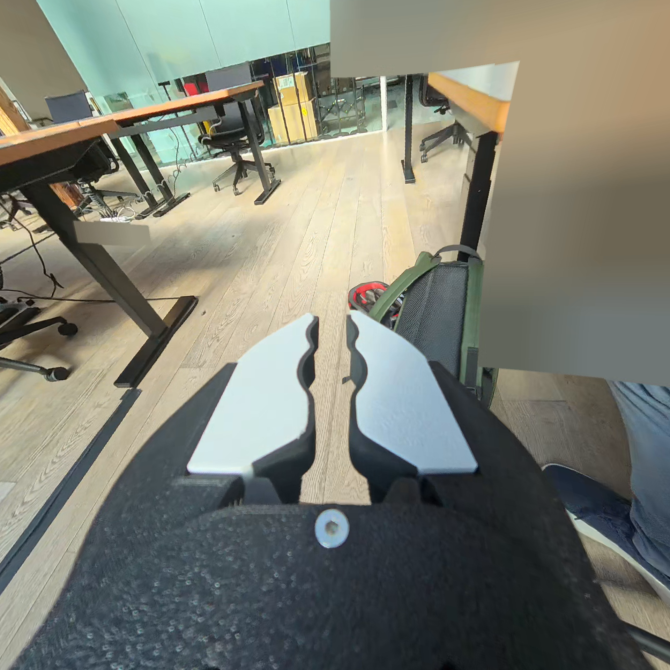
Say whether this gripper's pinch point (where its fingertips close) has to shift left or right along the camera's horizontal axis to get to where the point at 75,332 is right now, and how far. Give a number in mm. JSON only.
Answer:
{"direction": "left", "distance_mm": 1328}

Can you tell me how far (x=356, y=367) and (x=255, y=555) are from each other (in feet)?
0.207

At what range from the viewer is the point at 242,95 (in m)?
2.058

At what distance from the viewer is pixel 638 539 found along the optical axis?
0.481 metres

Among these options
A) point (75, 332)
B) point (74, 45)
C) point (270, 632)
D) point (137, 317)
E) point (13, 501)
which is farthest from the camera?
point (74, 45)

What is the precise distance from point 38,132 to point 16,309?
126.8 centimetres

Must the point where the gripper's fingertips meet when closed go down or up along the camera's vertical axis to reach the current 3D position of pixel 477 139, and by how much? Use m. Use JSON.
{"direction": "up", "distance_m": 0.434}

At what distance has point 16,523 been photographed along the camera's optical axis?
79.6 centimetres

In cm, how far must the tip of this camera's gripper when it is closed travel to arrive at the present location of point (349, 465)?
71.6

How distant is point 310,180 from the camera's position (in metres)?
2.667

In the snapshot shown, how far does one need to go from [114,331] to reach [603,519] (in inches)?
73.99

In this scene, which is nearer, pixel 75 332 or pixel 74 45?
pixel 75 332

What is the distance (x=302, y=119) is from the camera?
3.832 metres

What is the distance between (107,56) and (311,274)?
457.7 cm

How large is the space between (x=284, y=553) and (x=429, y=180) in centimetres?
256.3

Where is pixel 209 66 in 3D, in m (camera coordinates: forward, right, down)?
(3.455, -1.546, -3.305)

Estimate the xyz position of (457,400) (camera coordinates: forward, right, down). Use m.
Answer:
(0.080, 0.035, 0.019)

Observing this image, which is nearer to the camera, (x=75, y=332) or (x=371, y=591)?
(x=371, y=591)

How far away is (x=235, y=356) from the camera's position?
3.731 feet

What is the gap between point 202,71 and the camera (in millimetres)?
3488

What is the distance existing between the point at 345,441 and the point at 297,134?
177.46 inches

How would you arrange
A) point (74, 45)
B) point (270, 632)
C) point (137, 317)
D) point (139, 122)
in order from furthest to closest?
point (74, 45)
point (139, 122)
point (137, 317)
point (270, 632)

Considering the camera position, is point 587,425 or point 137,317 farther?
point 137,317

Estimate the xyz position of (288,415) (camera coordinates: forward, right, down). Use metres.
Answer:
(0.076, -0.013, 0.022)

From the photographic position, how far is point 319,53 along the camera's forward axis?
129.71 inches

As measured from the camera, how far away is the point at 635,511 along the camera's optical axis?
451 mm

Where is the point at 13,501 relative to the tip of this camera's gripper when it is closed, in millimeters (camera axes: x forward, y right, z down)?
(699, -963, 509)
